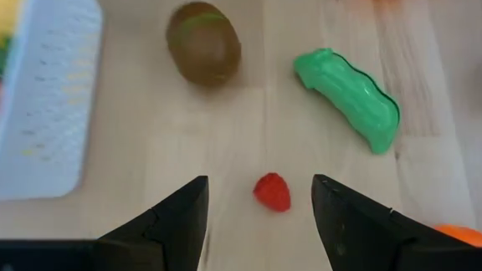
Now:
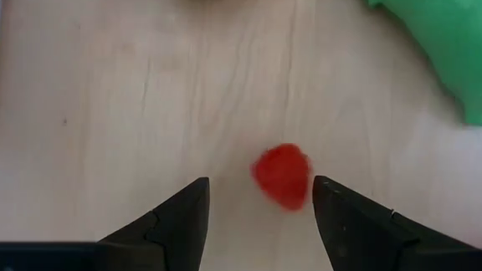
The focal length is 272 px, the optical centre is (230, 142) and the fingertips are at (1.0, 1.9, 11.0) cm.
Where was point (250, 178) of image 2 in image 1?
[250, 197]
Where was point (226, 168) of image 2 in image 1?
[233, 192]
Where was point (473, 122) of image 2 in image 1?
[376, 152]
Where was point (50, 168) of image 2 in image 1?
[122, 202]
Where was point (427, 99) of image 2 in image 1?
[349, 141]
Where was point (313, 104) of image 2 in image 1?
[282, 149]
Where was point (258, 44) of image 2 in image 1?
[245, 116]
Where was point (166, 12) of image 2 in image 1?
[190, 102]
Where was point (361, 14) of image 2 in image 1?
[303, 95]
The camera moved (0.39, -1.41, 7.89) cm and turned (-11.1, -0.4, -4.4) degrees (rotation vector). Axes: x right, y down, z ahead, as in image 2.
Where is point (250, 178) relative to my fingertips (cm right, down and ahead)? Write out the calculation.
Match in image 1: (250, 197)
Lens distortion: small
Without the rotation = (250, 197) rotated by (11.1, 0.4, 4.4) degrees = (249, 145)
Disparity in y = 145 - 178 = -33 px
Pixels from centre = 145 - 142 = 3 px
Depth = (focal length * move down - pixels from centre * move ahead) / disparity = (272 * (-1.41) - 3 * 7.89) / (-33) = (-383.52 - 23.67) / (-33) = -407.19 / (-33) = 12.3 cm
Right of the camera = (x - centre x) * depth / focal length = (250 - 230) * 12.3 / 272 = 0.9 cm
Down from the camera = (y - centre y) * depth / focal length = (178 - 142) * 12.3 / 272 = 1.6 cm
From the fingertips = (right, down, depth) - fingertips = (0.9, 1.6, 12.3) - (1.0, 1.9, 11.0) = (-0.1, -0.3, 1.3) cm
Between the fingers? maybe
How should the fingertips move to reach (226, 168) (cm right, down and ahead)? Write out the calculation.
Match in image 1: (233, 192)
Lens distortion: small
Without the rotation = (233, 192) rotated by (11.1, 0.4, 4.4) degrees = (233, 139)
Disparity in y = 139 - 168 = -29 px
Pixels from centre = 139 - 142 = -3 px
Depth = (focal length * move down - pixels from centre * move ahead) / disparity = (272 * (-1.41) - (-3) * 7.89) / (-29) = (-383.52 - (-23.67)) / (-29) = -359.85 / (-29) = 12.4 cm
Right of the camera = (x - centre x) * depth / focal length = (226 - 230) * 12.4 / 272 = -0.2 cm
Down from the camera = (y - centre y) * depth / focal length = (168 - 142) * 12.4 / 272 = 1.2 cm
From the fingertips = (right, down, depth) - fingertips = (-0.2, 1.2, 12.4) - (1.0, 1.9, 11.0) = (-1.2, -0.7, 1.4) cm
Between the fingers? no
